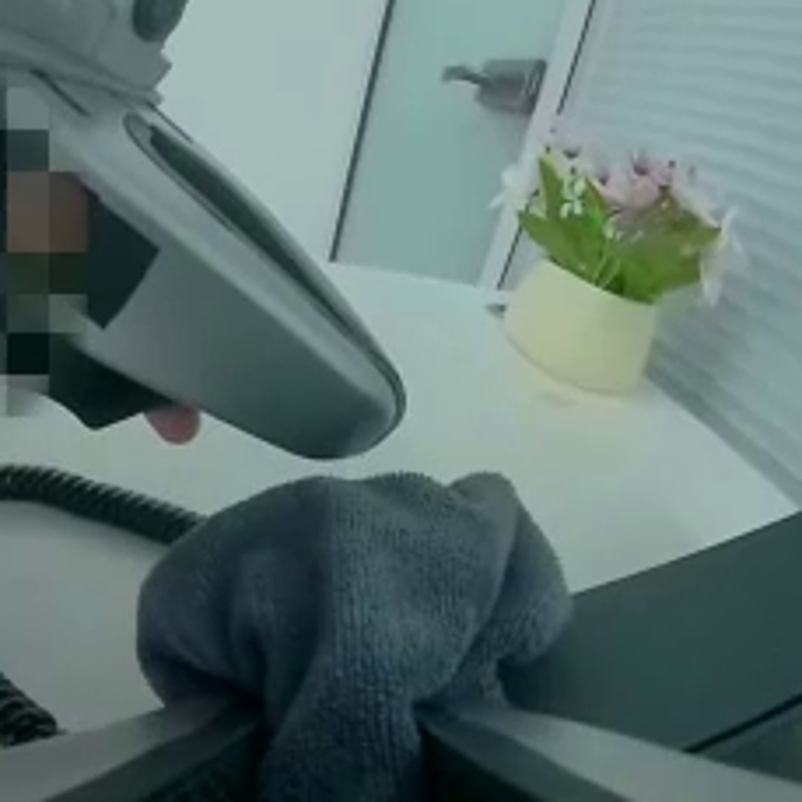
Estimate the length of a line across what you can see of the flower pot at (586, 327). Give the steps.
True size ≈ 12.4 cm
Opposite edges: (506, 301), (645, 360)
Size in pixels = √((645 - 506)² + (360 - 301)²) = 151 px
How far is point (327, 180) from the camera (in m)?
1.495
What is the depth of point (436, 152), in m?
0.958
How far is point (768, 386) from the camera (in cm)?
36.8
